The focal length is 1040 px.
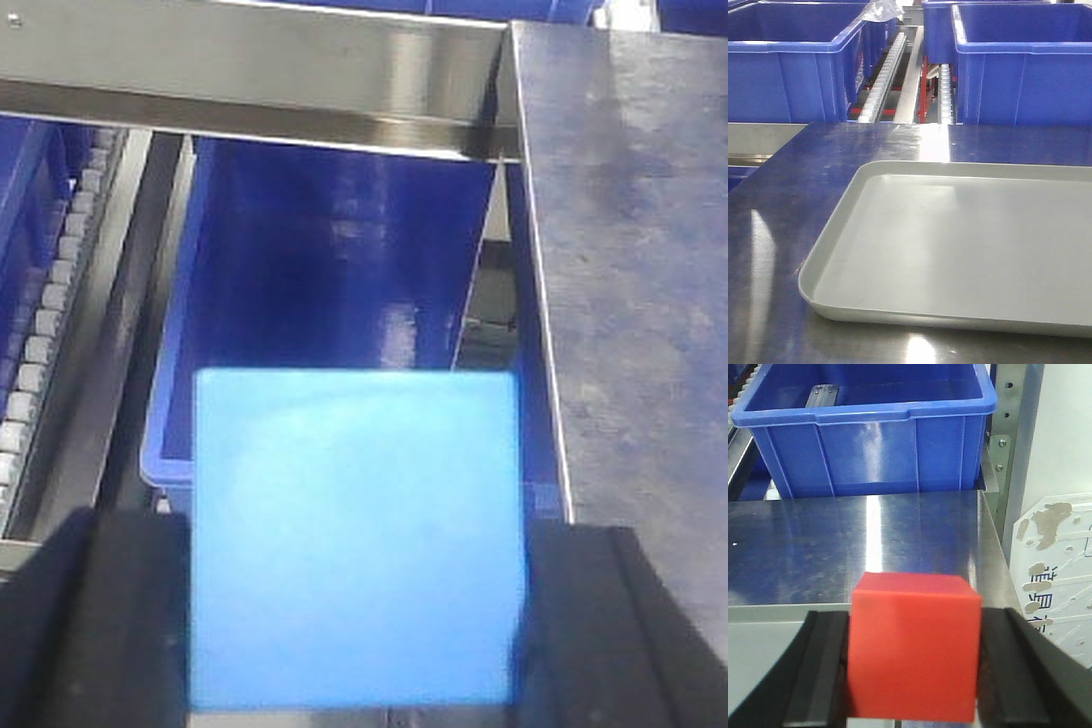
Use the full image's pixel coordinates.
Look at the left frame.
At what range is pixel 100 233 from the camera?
123.0cm

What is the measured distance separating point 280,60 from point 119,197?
774 millimetres

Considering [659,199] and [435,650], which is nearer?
[435,650]

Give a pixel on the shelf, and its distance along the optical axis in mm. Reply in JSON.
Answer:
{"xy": [95, 47], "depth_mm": 571}

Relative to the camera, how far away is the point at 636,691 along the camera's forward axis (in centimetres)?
9.2

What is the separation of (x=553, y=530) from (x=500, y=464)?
26mm

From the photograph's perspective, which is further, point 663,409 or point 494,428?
point 663,409

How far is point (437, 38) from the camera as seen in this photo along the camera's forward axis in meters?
0.56

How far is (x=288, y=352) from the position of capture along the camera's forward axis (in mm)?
1094

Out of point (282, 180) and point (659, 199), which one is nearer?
point (659, 199)

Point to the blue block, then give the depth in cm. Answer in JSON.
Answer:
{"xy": [358, 540], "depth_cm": 10.7}

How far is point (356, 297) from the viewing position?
1143 millimetres

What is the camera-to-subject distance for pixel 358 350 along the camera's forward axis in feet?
3.61

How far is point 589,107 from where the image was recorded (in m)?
0.50

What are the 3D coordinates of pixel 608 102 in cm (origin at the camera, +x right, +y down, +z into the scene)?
(11.5, -12.3, 50.0)

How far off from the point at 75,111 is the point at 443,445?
0.55m

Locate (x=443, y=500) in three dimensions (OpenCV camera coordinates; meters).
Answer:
(0.008, 0.014, 0.109)

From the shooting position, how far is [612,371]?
377 mm

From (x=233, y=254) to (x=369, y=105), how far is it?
22.96 inches
